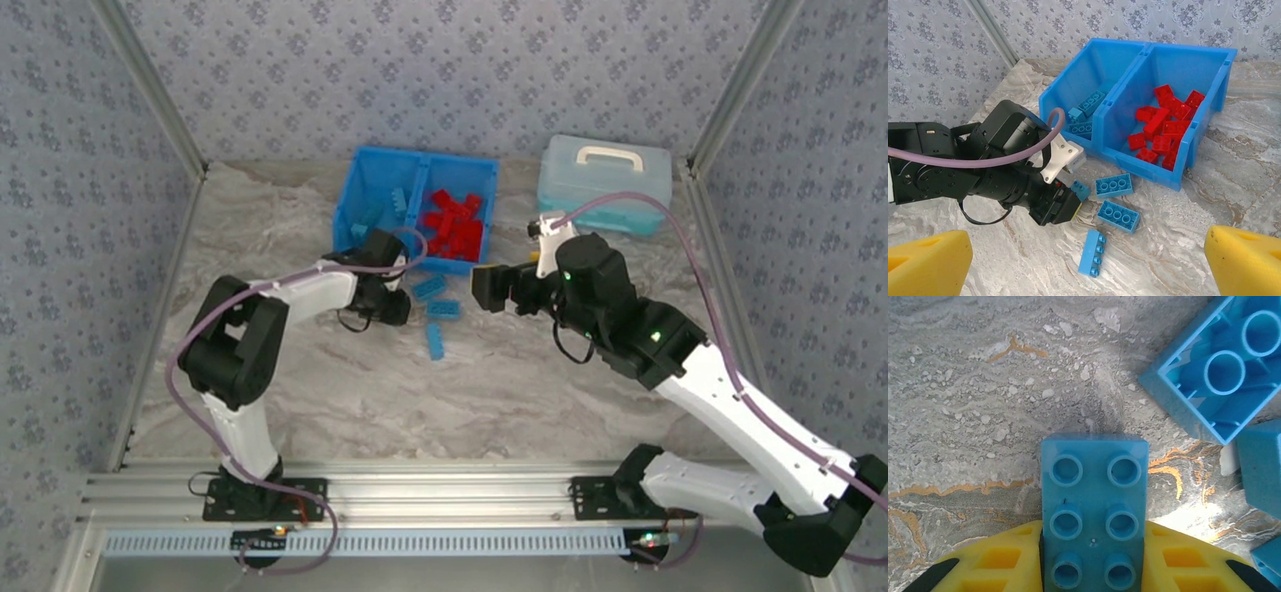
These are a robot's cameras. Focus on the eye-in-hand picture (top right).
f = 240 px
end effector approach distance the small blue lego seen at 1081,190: 11.5 inches
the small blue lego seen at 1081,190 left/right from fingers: left: 0.3 inches
